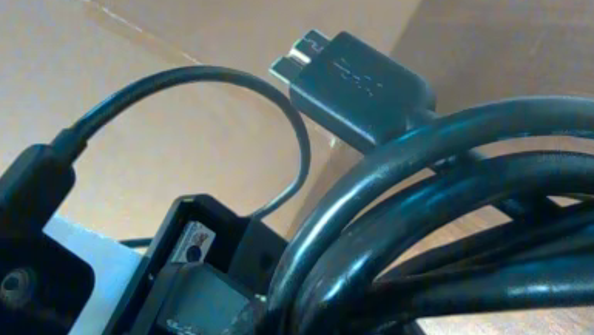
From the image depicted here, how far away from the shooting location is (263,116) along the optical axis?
0.925m

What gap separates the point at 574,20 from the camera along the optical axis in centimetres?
55.4

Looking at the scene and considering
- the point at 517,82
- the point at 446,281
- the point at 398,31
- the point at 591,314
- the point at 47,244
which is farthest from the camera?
the point at 398,31

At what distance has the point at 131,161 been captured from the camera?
35.01 inches

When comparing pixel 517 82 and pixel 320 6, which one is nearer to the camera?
pixel 517 82

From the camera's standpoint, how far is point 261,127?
36.61 inches

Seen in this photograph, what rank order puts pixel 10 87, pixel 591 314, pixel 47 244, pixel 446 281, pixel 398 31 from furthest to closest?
1. pixel 398 31
2. pixel 10 87
3. pixel 591 314
4. pixel 47 244
5. pixel 446 281

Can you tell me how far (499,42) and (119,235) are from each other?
70.6 centimetres

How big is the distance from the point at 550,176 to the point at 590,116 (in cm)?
1.5

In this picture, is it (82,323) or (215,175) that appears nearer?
(82,323)

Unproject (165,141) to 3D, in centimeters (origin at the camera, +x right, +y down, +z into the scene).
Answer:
(-23.0, -4.7, 89.5)

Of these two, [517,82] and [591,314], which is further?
[517,82]

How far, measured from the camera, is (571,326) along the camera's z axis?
0.404m

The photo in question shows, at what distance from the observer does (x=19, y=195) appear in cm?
11.0

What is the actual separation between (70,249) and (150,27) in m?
0.779

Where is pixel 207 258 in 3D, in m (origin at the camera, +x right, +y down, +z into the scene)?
(-0.030, 0.030, 0.170)

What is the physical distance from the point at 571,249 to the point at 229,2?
0.849 meters

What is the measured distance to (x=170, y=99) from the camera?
87.7 centimetres

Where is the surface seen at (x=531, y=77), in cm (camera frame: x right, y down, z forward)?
(27.9, -10.7, 57.8)

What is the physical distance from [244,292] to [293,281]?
48mm

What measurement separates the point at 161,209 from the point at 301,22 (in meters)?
0.422

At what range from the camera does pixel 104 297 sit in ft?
0.458

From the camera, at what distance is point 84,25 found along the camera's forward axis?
0.814 metres
